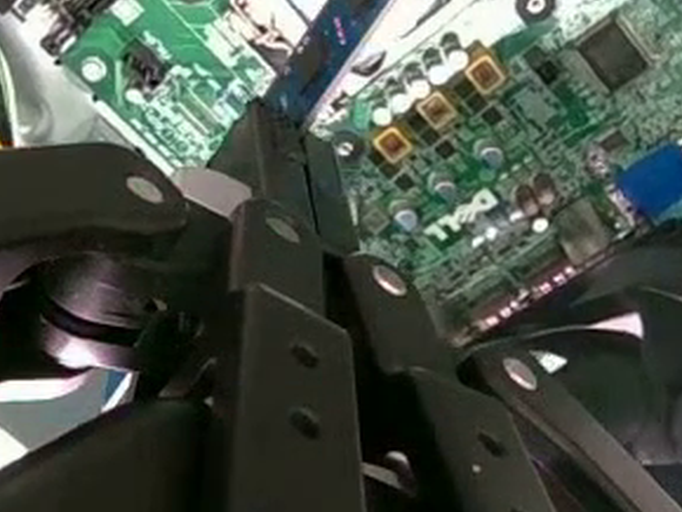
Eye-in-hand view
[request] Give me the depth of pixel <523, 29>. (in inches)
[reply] 11.7
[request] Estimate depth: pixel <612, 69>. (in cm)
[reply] 30.4
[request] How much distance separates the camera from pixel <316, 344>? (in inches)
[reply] 3.8
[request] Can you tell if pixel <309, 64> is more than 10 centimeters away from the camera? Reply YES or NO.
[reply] YES
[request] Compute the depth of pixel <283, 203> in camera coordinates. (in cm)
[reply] 13.7
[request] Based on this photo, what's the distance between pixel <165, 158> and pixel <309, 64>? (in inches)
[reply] 6.0
